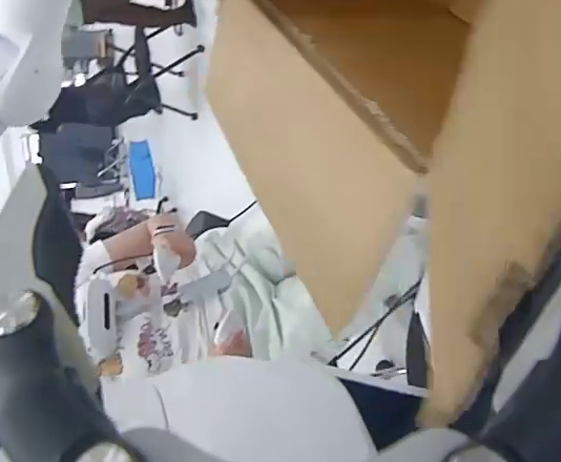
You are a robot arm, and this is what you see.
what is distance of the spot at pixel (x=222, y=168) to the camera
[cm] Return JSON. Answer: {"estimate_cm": 310.9}
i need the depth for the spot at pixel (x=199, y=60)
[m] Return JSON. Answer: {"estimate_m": 3.388}
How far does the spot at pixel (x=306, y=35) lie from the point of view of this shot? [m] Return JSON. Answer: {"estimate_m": 0.328}
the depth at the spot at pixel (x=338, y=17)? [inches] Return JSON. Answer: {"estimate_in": 14.1}
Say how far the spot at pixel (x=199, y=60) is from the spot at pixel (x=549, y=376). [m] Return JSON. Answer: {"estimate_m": 3.578}
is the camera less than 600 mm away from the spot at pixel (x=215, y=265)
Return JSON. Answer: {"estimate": false}
